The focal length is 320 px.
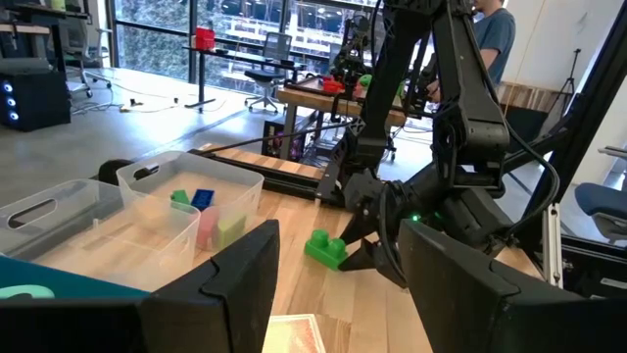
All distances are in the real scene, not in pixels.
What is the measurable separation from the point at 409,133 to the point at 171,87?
11.843 feet

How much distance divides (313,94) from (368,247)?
63.28 inches

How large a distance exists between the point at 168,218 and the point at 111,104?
169.11 inches

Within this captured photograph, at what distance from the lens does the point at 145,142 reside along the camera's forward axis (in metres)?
3.01

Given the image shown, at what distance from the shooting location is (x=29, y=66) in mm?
2878

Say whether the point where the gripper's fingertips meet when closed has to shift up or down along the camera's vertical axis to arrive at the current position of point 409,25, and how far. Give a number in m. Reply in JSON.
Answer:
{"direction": "up", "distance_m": 0.248}

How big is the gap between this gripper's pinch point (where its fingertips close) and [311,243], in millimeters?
390

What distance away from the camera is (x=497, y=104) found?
0.37m

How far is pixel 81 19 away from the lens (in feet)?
12.23

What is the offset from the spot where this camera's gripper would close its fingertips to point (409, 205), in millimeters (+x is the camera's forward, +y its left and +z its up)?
(279, -106, -13)

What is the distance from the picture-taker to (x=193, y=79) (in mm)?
4878

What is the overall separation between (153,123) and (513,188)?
4.00m

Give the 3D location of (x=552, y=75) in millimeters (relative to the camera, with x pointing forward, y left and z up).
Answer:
(3717, -2803, 1226)

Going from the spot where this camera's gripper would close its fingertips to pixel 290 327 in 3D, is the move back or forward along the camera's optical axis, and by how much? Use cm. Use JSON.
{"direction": "forward", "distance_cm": 23.5}

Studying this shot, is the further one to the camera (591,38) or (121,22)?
(121,22)

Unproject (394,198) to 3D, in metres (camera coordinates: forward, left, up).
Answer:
(0.401, -0.100, -0.024)

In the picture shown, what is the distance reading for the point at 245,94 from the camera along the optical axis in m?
4.82

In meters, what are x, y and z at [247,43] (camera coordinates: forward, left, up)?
(4.372, 0.943, 1.878)

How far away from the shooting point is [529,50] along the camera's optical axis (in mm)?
3626

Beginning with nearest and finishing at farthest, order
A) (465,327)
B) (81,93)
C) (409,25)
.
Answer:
(465,327) < (409,25) < (81,93)

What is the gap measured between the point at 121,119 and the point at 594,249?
4.07m

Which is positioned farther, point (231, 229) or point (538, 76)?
point (538, 76)

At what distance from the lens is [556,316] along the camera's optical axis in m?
0.05

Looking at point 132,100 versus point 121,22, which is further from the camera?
point 121,22

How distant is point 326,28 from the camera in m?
4.10

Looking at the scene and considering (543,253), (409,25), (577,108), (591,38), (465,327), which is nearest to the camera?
(465,327)
